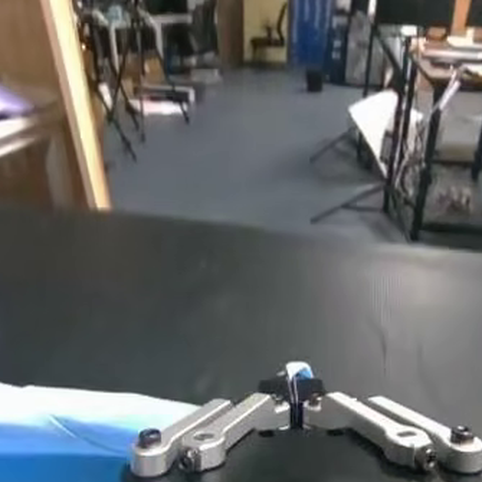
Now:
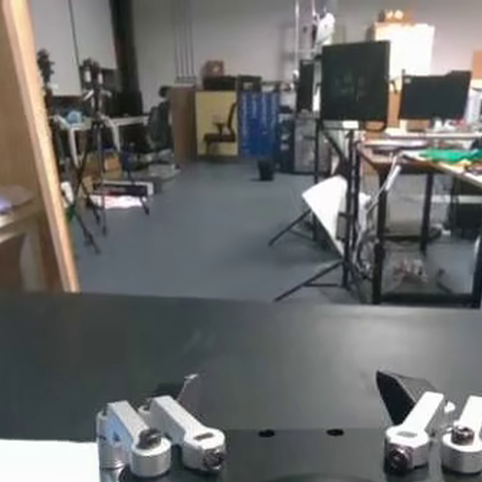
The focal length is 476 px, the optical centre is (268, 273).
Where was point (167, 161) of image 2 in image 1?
[211, 66]
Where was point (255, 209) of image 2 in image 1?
[299, 122]
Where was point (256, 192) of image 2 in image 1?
[302, 103]
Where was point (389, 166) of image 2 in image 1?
[447, 81]
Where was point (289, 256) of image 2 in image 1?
[330, 175]
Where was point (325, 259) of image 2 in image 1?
[368, 181]
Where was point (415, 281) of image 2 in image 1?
[461, 210]
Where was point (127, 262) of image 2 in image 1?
[163, 172]
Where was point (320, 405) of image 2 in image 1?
[327, 358]
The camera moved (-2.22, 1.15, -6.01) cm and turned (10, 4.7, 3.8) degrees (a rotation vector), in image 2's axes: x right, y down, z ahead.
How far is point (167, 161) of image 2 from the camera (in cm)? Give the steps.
Match in image 1: (211, 66)
Lens distortion: small
With the camera's turn undone = (211, 66) rotated by (-10, -4.7, -3.8) degrees = (165, 162)
Parallax in x = 165 − 167 = -2 px, too small to triangulate
Depth by eye ≈ 614.2 cm
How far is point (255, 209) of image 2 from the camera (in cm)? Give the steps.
Match in image 1: (299, 122)
Lens distortion: small
With the camera's turn undone = (299, 122) rotated by (-10, -4.7, -3.8) degrees = (252, 209)
Parallax in x = 252 − 255 = -3 px, too small to triangulate
Depth by eye ≈ 455.4 cm
